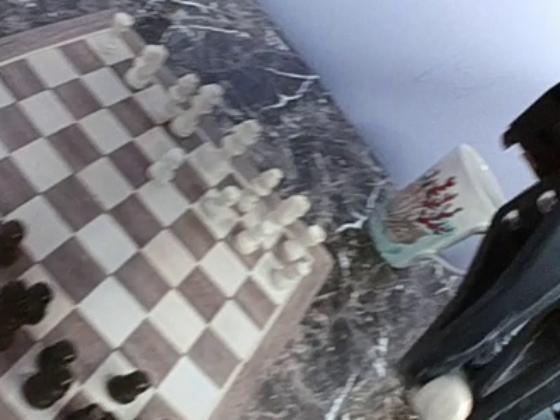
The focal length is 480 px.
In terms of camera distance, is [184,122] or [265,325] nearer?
[265,325]

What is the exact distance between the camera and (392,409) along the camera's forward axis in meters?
0.405

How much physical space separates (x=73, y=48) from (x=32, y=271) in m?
0.180

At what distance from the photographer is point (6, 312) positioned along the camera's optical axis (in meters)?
0.167

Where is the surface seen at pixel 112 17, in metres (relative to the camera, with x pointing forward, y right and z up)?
(0.366, -0.138, 0.162)

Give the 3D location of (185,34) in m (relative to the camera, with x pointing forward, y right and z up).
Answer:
(0.490, -0.100, 0.189)

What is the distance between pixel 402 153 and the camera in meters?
0.716

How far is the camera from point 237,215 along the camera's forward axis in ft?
1.157

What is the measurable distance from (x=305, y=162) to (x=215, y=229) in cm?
21.4

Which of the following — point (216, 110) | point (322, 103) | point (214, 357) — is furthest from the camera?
point (322, 103)

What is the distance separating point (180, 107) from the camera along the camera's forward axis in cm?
34.6

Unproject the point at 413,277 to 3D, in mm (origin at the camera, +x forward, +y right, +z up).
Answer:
(559, 160, -80)

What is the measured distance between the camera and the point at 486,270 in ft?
0.449

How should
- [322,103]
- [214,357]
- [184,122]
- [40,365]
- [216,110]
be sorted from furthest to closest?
[322,103] → [216,110] → [184,122] → [214,357] → [40,365]

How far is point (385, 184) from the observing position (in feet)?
2.094

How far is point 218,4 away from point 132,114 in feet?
1.054

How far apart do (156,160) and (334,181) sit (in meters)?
0.263

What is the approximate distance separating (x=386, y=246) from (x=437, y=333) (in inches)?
16.36

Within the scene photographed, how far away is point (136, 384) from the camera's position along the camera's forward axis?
0.207 m

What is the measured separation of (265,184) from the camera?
33.9cm

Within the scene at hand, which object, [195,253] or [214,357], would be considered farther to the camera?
[195,253]

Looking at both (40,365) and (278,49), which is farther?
(278,49)

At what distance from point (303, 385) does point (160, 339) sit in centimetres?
13.9
